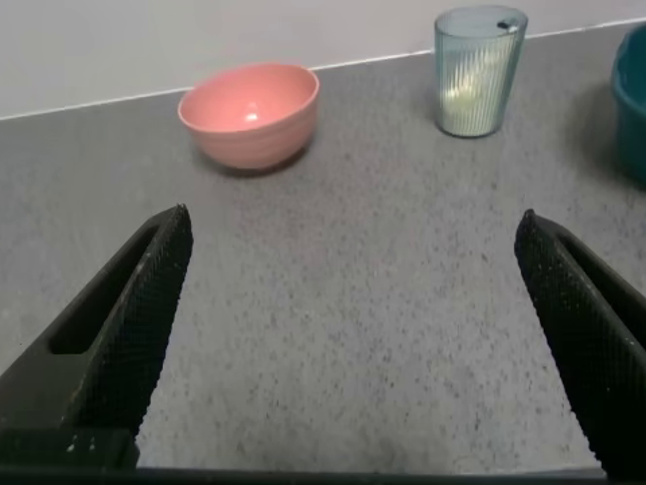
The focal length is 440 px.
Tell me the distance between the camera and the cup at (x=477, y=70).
Approximately 40.9 cm.
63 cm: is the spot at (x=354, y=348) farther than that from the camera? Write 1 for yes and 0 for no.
0
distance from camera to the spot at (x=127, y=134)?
The camera is 57.5 cm from the spot at (x=127, y=134).
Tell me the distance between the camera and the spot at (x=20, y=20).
Roughly 58.2 cm.
